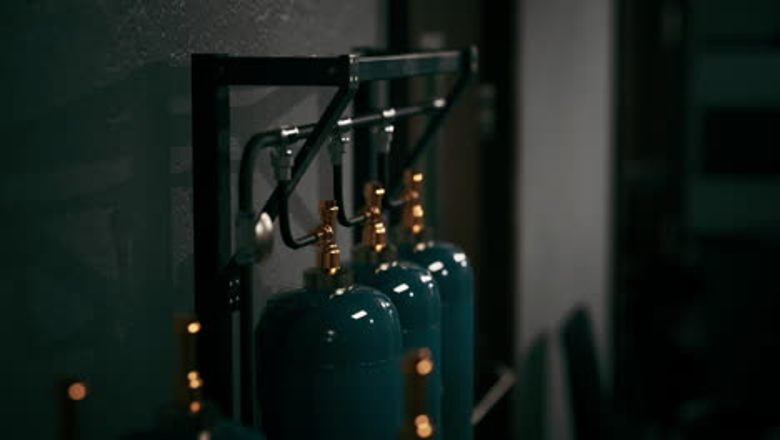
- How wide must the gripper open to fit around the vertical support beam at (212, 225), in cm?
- Around 5.4 cm
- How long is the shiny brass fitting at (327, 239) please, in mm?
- Around 119 mm
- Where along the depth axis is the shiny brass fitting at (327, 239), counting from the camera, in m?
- Around 2.517 m
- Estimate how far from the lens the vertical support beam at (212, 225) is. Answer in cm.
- Around 251.9 cm
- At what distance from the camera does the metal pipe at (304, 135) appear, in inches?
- Around 99.3 in
